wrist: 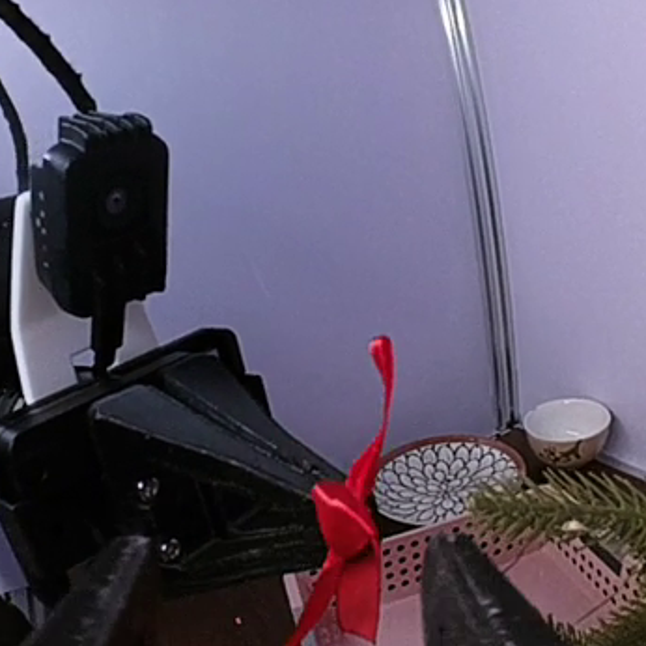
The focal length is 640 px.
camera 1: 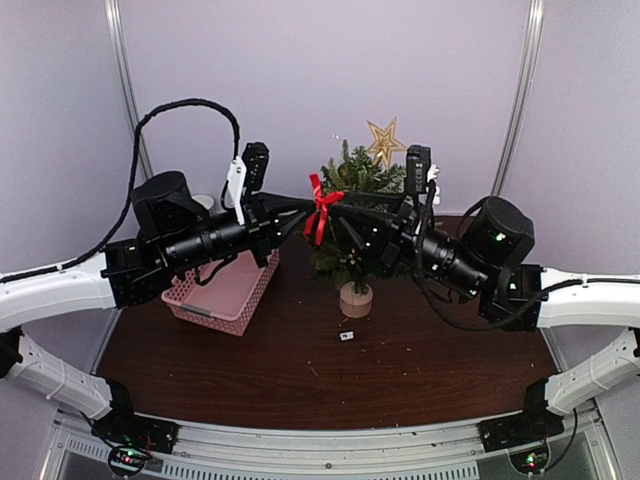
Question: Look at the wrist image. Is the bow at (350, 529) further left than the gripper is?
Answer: no

